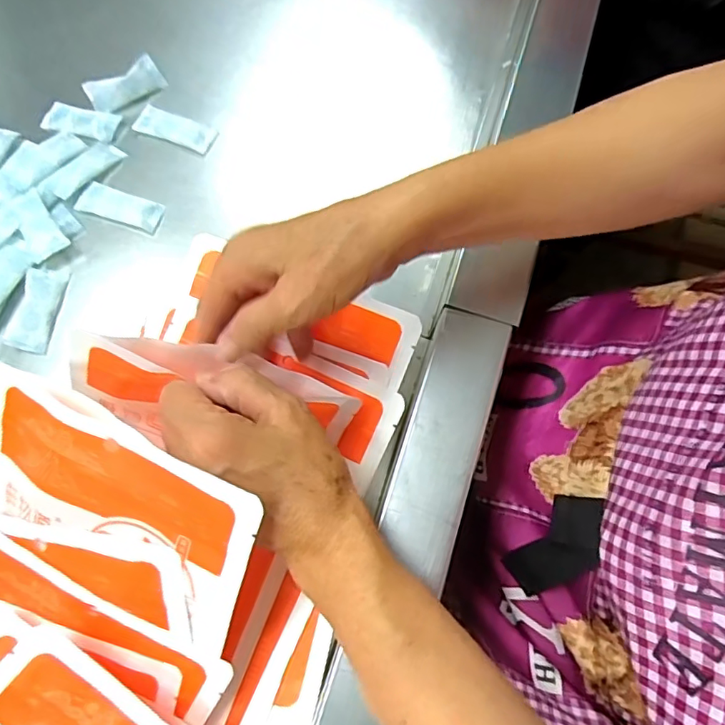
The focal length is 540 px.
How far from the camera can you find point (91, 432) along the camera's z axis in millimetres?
264

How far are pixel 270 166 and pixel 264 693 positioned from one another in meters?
0.400

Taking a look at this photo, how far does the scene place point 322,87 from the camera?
48.9 cm

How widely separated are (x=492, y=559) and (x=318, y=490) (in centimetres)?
21.4

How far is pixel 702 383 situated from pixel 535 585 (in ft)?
0.646

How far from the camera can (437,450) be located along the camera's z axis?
318 mm

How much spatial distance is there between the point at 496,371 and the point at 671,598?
150 millimetres

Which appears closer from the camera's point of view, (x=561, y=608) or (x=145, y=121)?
(x=561, y=608)

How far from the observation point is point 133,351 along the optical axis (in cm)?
28.2

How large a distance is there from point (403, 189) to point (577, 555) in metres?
0.249

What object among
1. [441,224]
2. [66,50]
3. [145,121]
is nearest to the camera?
[441,224]

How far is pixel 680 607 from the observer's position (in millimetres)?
231

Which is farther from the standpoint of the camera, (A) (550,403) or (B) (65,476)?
(A) (550,403)

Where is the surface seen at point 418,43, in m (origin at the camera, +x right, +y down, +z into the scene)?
(0.051, -0.290, 0.487)

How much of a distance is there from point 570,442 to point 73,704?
33.0 cm

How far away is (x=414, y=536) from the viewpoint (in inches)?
12.19

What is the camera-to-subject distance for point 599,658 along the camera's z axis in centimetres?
34.3

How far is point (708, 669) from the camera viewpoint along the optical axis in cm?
22.4

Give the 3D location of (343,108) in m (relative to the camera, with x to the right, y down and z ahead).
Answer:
(-0.017, -0.231, 0.487)

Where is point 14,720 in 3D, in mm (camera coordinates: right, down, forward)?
(-177, 182, 272)

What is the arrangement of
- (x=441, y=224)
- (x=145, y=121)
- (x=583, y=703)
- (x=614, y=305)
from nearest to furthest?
(x=441, y=224) < (x=583, y=703) < (x=614, y=305) < (x=145, y=121)

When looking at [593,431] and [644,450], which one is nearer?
[644,450]

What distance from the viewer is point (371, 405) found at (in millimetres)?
359
